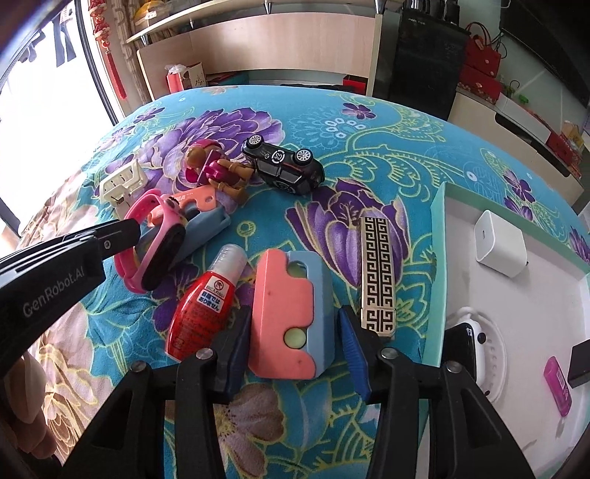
how far is the red bottle @ (203, 306) from point (203, 124) in real life
(in centimeters)
24.8 cm
how far is the black toy car @ (284, 166) from the black-and-gold patterned bar @ (378, 273) in real life
(in centimeters)
9.7 cm
how far is the watch @ (155, 243) from the pink-and-blue block @ (288, 313) in real life
(in centimeters)
8.3 cm
how far is the white smartwatch @ (476, 346) from the teal-rimmed tray @ (439, 258) in real life
(in centimeters)
5.8 cm
how far is the cream clip @ (122, 182) from point (469, 185) in real life
(in centimeters)
34.7 cm
how far is point (477, 216) from point (121, 125) in real life
(in centimeters)
56.1 cm
What's nearer the camera in this picture, the red bottle @ (203, 306) or the black toy car @ (284, 166)?
The red bottle
